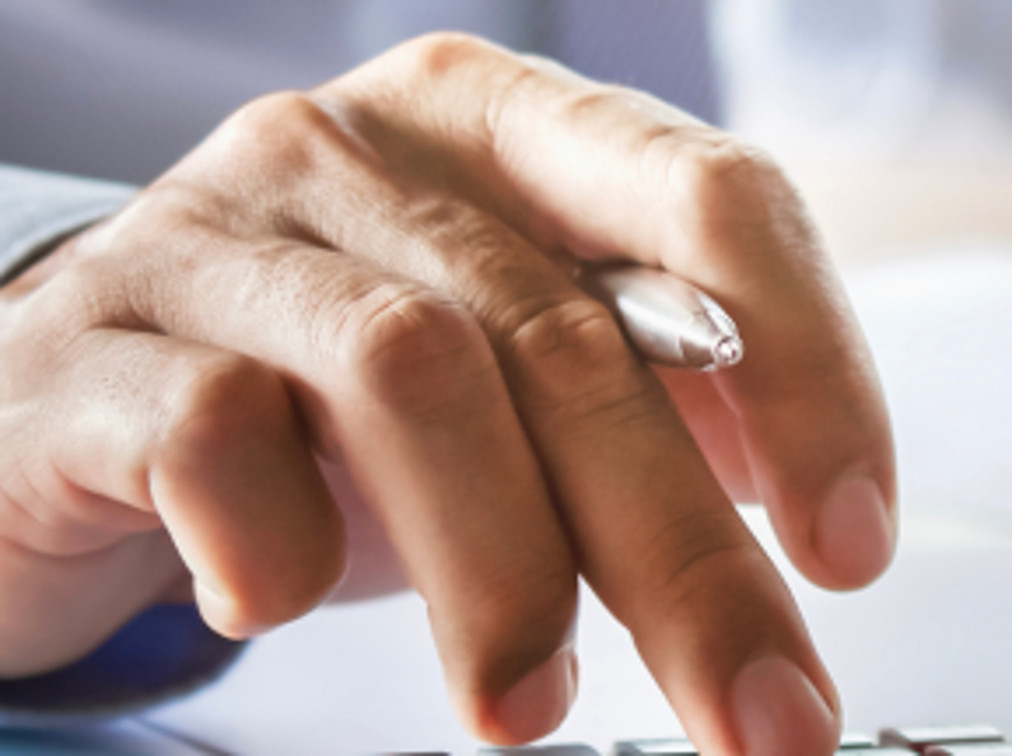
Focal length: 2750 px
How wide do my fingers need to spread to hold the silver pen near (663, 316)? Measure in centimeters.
1.0 cm
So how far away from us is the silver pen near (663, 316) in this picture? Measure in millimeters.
344 mm
